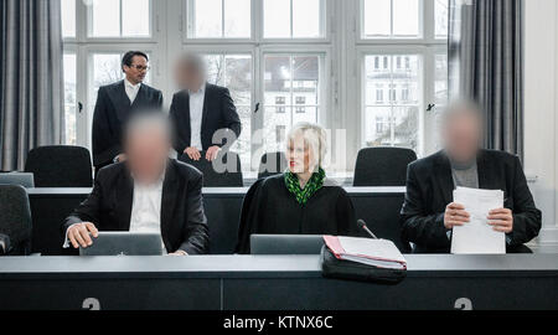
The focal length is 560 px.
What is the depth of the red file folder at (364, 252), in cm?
131.2
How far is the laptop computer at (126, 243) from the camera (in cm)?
153.7
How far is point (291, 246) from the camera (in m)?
1.498
